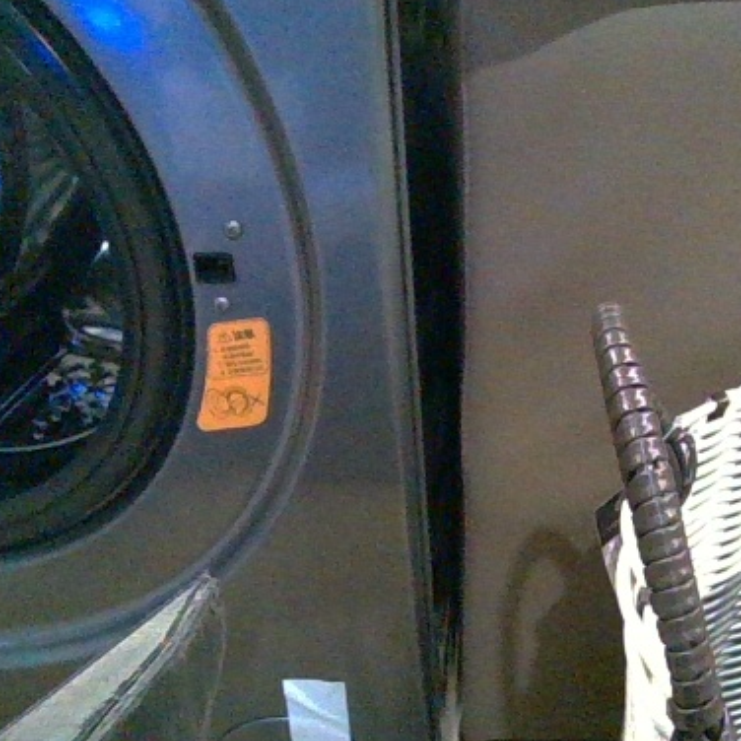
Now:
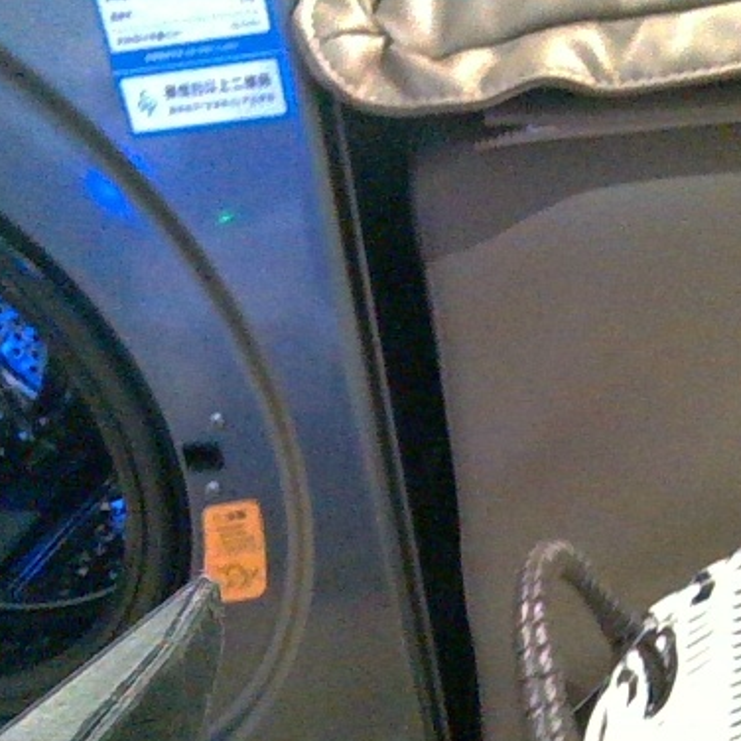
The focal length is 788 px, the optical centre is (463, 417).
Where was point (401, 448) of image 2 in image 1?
[415, 276]
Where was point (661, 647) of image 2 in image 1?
[683, 451]
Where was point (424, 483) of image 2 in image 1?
[432, 319]
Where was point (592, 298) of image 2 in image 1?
[624, 123]
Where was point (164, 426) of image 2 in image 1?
[175, 236]
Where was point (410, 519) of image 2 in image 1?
[417, 353]
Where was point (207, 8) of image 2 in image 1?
out of view
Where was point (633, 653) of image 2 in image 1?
[663, 445]
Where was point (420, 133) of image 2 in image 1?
out of view
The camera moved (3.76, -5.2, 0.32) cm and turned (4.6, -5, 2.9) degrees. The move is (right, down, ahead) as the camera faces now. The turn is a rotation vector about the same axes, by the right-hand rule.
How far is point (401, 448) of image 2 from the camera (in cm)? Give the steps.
Same point in image 1: (415, 276)
Lens distortion: small
Corrected for the turn = (415, 276) rotated by (-4.6, 5, -2.9) degrees = (479, 342)
Disparity in y = 342 - 448 = -106 px
Pixels from centre = 342 - 417 = -75 px
Depth = (focal length * move down - pixels from centre * move ahead) / disparity = (788 * (-5.2) - (-75) * 0.32) / (-106) = (-4097.6 - (-24)) / (-106) = -4073.6 / (-106) = 38.4 cm
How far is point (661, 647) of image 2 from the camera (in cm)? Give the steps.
Same point in image 1: (683, 451)
Lens distortion: small
Corrected for the turn = (683, 451) rotated by (-4.6, 5, -2.9) degrees = (764, 503)
Disparity in y = 503 - 647 = -144 px
Pixels from centre = 503 - 417 = 86 px
Depth = (focal length * move down - pixels from centre * move ahead) / disparity = (788 * (-5.2) - 86 * 0.32) / (-144) = (-4097.6 - 27.52) / (-144) = -4125.12 / (-144) = 28.6 cm
